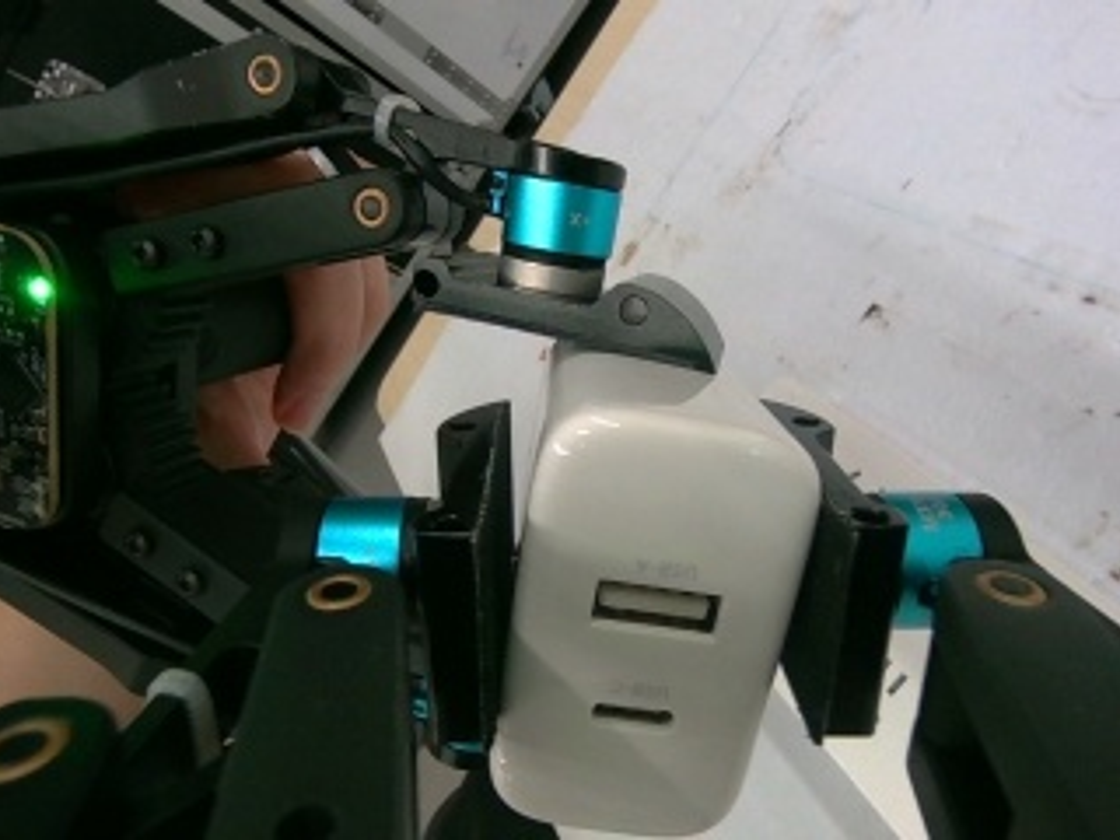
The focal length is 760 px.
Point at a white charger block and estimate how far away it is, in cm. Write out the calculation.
Position in the image: (677, 491)
Edge pixels: (521, 578), (786, 626)
Apparent size = √((786 - 521)² + (626 - 578)²) = 269 px
Real size ≈ 2.9 cm
Distance from the camera = focal length · real size / apparent size = 760 · 2.9 / 269 = 8.2 cm
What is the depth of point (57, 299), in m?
0.109
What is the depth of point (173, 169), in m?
0.111
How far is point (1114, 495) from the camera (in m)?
0.223
